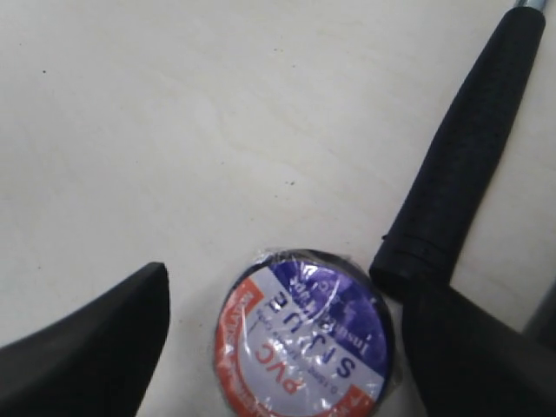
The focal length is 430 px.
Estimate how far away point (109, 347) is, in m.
0.08
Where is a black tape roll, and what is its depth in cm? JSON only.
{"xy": [304, 343], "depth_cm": 11.0}
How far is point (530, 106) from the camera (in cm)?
16.7
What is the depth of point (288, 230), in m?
0.15
